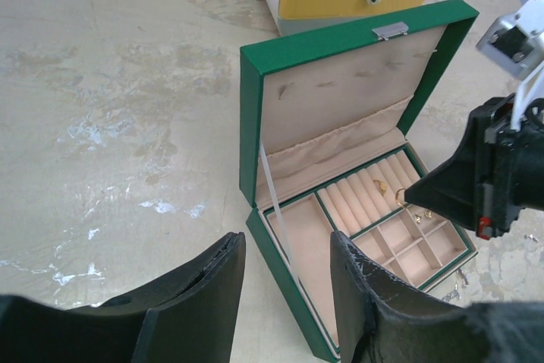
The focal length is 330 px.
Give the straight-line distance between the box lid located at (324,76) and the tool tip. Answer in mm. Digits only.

164

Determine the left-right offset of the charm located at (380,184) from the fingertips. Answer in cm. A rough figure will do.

right 10

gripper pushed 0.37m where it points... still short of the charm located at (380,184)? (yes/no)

no

